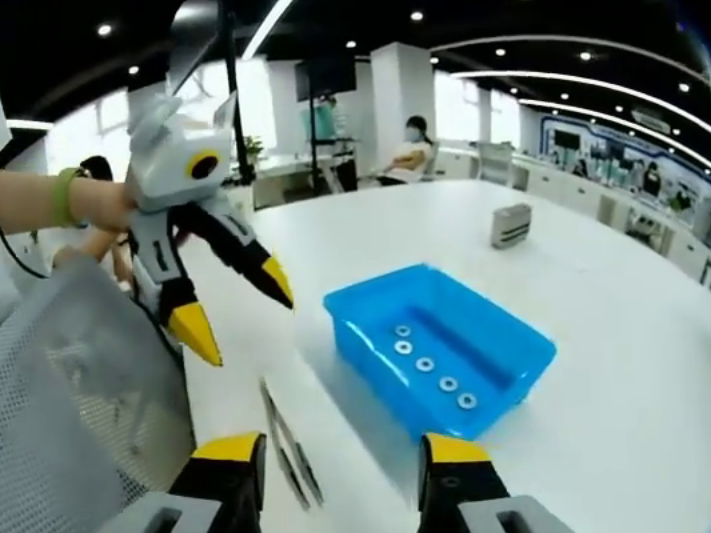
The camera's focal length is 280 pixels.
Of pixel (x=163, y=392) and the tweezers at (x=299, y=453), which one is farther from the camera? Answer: Pixel (x=163, y=392)
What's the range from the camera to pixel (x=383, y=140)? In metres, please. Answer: 4.081 m
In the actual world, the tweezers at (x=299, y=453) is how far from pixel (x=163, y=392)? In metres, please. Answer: 0.140 m
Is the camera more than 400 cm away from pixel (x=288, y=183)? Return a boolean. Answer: False
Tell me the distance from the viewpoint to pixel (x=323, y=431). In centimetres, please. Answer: 17.7 cm
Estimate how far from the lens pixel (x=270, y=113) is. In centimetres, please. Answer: 368.2 cm
